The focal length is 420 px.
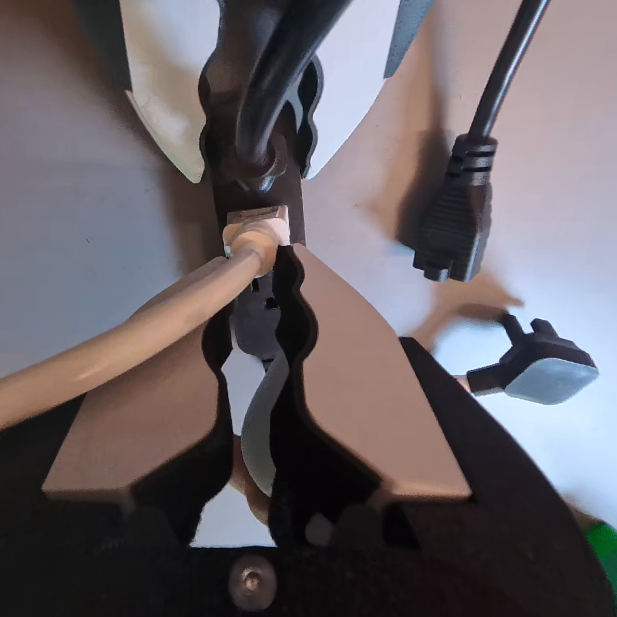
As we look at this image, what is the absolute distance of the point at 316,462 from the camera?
0.07 meters

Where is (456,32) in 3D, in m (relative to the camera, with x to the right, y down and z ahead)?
(0.062, -0.120, 0.182)

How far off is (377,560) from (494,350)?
0.23 metres

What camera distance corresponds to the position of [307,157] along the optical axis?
0.16m

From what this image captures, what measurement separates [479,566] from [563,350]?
0.595ft

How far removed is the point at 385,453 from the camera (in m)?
0.07

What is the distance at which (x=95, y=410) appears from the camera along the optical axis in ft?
0.23

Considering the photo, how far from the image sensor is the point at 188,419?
0.07 meters

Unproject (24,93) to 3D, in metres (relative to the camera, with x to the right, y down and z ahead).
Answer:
(-0.125, -0.094, 0.161)

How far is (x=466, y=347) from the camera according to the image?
0.26m

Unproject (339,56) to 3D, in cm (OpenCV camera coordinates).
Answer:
(0.9, -7.8, 12.5)

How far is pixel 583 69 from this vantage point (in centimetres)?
19.7

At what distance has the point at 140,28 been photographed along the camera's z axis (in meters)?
0.10

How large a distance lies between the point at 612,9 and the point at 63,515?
26.3 centimetres

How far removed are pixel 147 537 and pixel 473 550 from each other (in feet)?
0.14

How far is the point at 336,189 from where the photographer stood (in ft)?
0.67
